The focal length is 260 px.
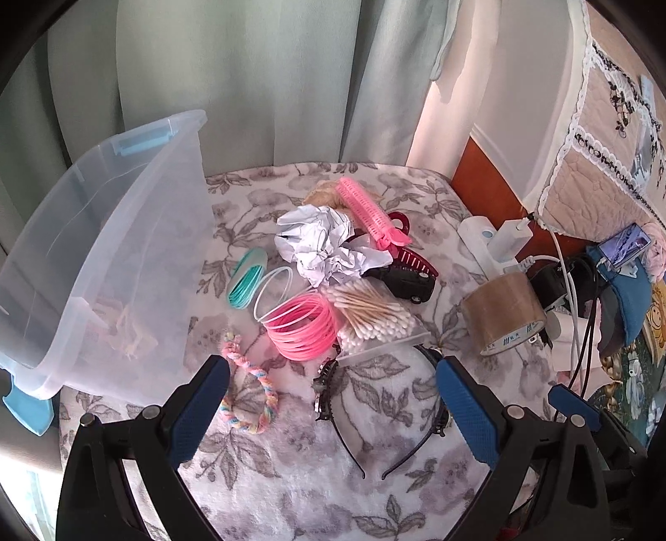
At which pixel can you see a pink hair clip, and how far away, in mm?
[370, 212], 262 mm

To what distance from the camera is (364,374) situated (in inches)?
8.70

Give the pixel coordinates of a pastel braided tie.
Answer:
(249, 396)

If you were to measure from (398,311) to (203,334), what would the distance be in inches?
7.69

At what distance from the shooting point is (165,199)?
0.583ft

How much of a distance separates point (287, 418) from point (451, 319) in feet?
0.649

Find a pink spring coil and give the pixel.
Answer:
(303,329)

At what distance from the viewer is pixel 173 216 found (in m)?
0.200

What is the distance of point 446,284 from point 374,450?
0.667ft

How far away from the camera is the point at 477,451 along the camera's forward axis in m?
0.061

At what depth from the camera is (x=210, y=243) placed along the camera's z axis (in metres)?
0.313

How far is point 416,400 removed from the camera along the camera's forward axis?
0.206 m

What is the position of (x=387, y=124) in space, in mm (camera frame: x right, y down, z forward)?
(87, -239, 363)

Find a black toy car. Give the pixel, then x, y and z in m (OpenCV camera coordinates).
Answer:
(410, 285), at (0.081, 0.015, 0.261)

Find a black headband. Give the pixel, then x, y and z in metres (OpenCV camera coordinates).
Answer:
(322, 388), at (-0.009, 0.104, 0.212)

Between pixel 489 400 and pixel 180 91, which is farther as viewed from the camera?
pixel 180 91

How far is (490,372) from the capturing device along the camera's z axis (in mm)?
221

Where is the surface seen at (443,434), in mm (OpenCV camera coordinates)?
(100, 145, 179)

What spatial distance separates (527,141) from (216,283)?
43.3 centimetres

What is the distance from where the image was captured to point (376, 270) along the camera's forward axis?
26.2 cm

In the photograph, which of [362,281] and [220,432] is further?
[362,281]

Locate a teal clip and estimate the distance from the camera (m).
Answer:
(247, 279), 0.226 m

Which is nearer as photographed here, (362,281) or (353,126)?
(362,281)
